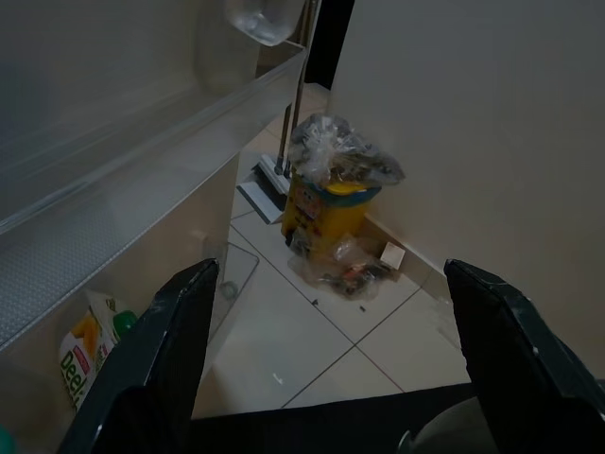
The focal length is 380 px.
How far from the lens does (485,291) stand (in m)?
0.088

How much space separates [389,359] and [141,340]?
103.4cm

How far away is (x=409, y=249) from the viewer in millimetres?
1233

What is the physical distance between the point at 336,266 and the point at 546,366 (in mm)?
1104

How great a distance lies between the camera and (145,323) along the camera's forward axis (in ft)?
0.255

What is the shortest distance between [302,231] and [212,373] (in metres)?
0.481

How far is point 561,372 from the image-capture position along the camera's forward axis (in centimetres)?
6.7

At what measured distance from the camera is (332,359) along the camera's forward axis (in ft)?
3.209

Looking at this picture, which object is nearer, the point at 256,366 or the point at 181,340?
the point at 181,340

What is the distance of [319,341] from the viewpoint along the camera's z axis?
3.305ft

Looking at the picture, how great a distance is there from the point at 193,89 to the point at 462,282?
34.0 centimetres

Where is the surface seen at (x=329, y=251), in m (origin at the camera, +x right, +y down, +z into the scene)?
(0.078, 0.071, 1.168)

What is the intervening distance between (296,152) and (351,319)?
49.3 cm

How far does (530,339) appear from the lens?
0.073m

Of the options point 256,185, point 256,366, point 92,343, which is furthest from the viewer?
point 256,185

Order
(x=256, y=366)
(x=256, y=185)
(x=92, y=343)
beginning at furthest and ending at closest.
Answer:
(x=256, y=185), (x=256, y=366), (x=92, y=343)

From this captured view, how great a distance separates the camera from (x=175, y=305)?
0.266 ft

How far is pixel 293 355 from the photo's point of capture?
96.3 centimetres

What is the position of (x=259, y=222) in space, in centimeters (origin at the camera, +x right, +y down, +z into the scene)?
(-15.3, -1.8, 131.7)

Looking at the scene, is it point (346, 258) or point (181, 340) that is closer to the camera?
point (181, 340)

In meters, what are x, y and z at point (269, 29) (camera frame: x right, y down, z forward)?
(-0.032, -0.187, 0.357)

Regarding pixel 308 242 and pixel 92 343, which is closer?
pixel 92 343

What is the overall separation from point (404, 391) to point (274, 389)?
0.332 m
